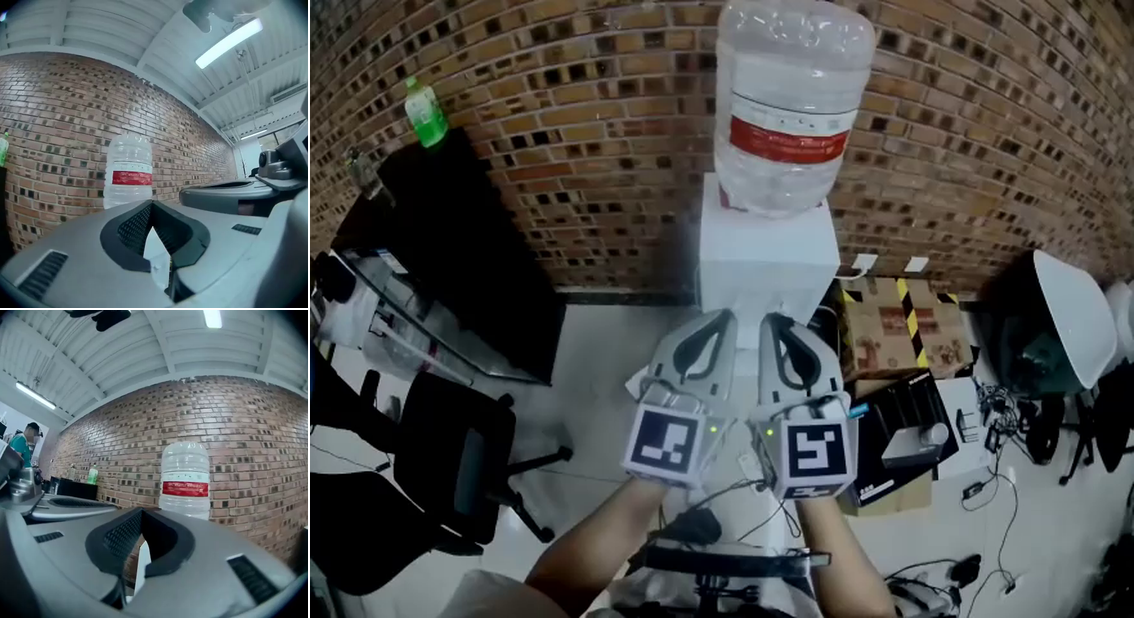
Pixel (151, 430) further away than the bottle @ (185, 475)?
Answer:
yes
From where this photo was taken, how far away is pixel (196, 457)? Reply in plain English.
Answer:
From the lens, pixel (196, 457) is about 37.1 centimetres away.
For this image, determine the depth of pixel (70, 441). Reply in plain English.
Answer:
From where the picture was taken, pixel (70, 441) is about 145.7 centimetres away.
